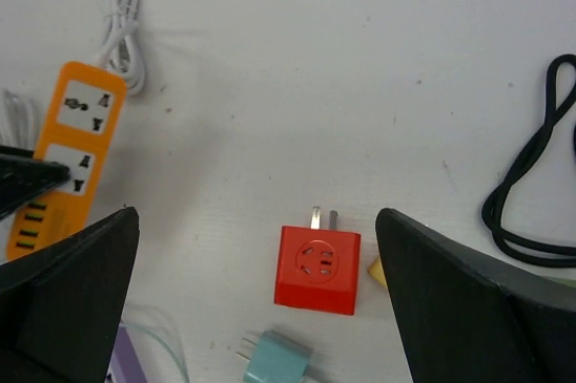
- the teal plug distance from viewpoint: 32.0 centimetres
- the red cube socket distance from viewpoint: 30.1 centimetres
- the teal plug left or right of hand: Right
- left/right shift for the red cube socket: Right: 4.4 centimetres
